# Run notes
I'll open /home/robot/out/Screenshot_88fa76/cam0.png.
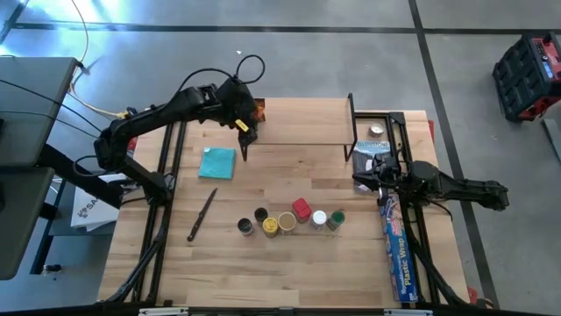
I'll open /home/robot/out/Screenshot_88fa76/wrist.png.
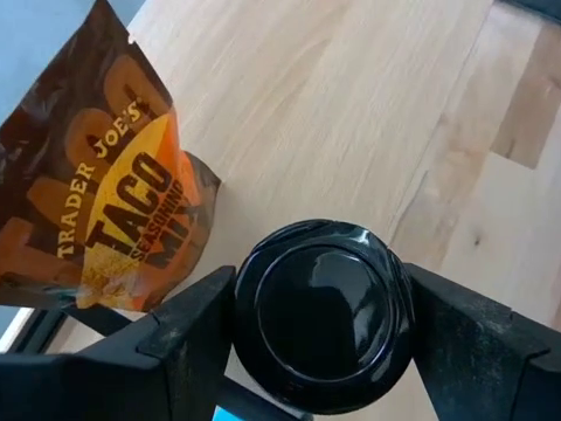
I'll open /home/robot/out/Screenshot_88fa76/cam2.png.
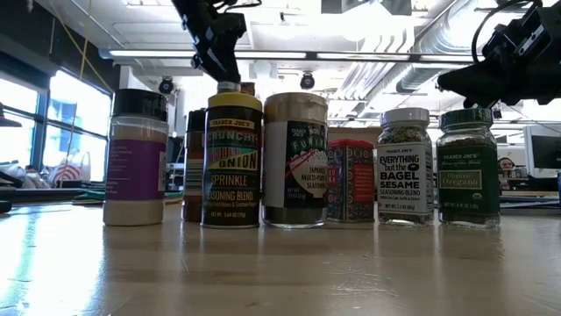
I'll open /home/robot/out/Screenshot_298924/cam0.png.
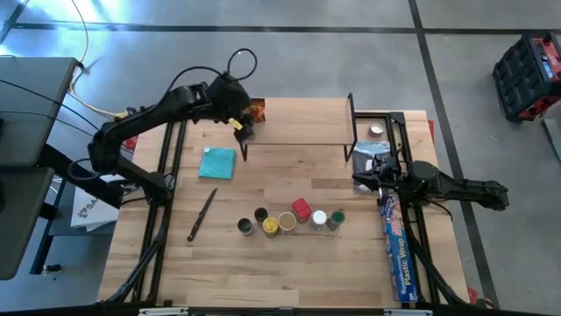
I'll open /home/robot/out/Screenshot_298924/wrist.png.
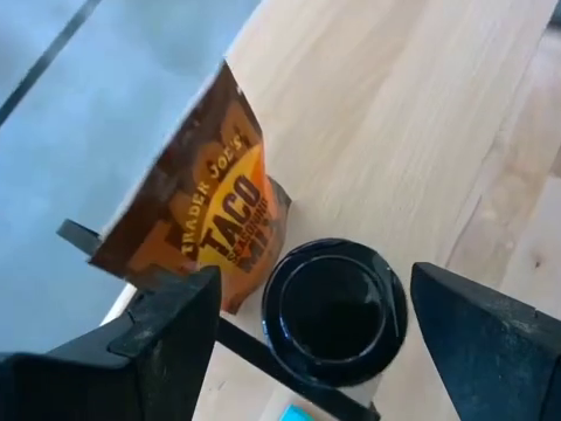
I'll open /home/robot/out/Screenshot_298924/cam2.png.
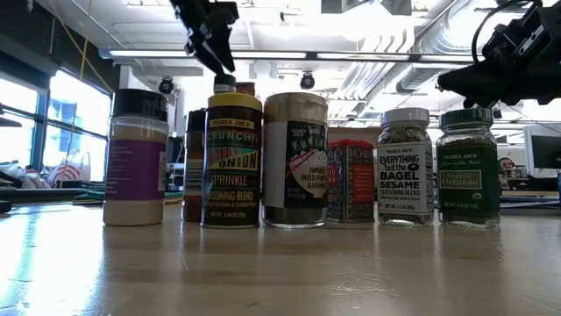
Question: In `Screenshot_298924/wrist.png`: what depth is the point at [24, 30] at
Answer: 174.6 cm.

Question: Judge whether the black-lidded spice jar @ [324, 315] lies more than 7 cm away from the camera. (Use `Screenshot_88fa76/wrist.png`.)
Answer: Yes.

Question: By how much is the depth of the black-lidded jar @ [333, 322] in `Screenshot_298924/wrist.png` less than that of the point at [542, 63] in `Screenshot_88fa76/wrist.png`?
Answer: 27.1 cm.

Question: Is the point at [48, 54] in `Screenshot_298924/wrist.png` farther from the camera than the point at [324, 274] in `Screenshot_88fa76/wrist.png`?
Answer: Yes.

